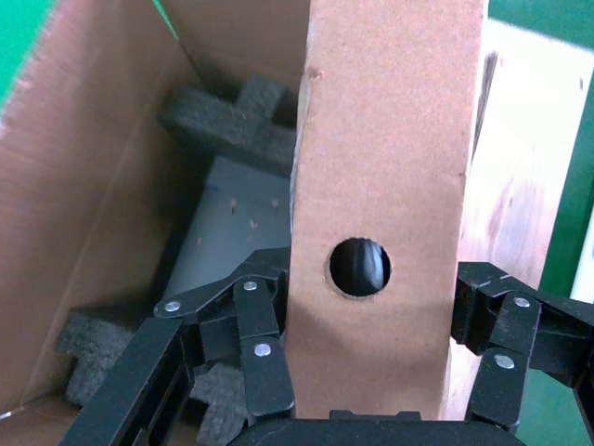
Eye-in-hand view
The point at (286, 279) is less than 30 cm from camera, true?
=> Yep
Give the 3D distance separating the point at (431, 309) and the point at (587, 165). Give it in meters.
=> 0.517 m
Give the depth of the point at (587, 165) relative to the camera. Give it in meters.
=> That's 0.493 m.
